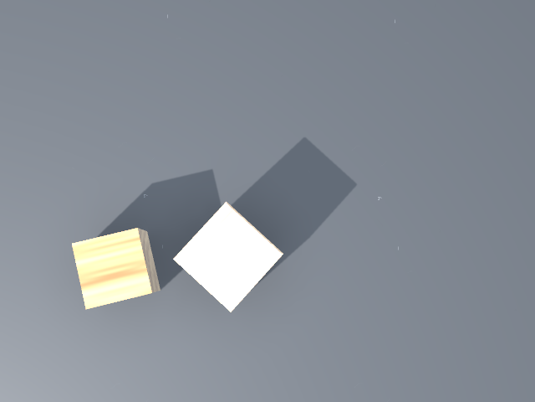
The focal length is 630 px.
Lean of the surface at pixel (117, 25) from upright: 90°
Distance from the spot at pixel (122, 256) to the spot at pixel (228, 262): 6.3 cm
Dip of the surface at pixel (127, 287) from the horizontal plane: 0°
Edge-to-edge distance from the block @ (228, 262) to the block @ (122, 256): 1.7 cm
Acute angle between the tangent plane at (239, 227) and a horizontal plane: 0°
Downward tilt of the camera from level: 84°
